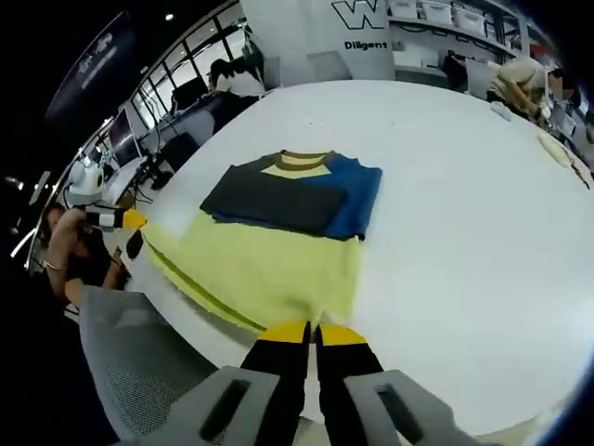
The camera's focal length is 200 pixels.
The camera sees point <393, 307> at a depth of 7.9 in.
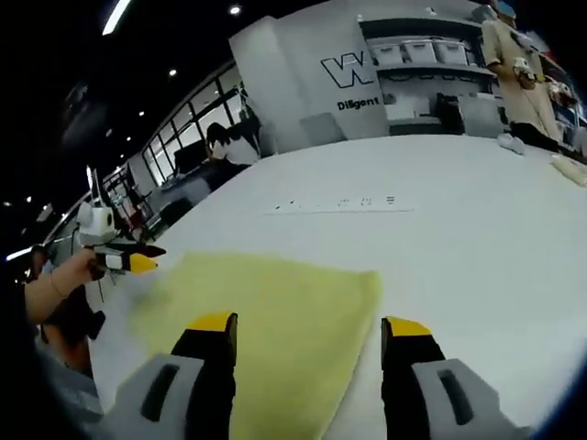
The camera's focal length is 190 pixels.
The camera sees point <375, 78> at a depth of 64.2 in.
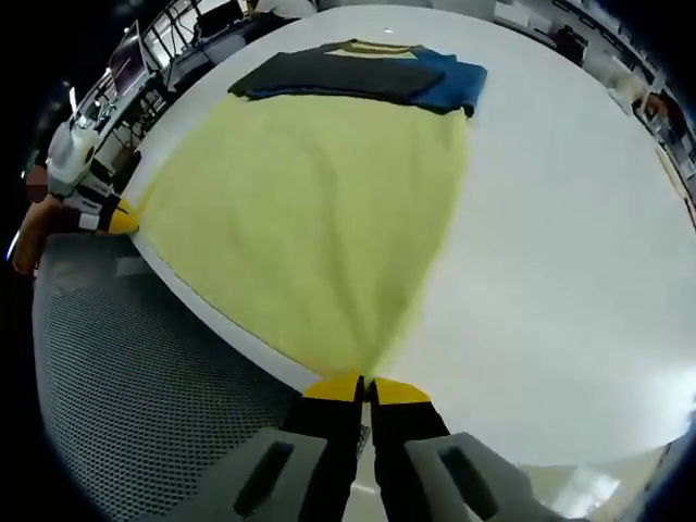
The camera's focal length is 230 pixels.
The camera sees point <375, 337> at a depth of 4.8 in.
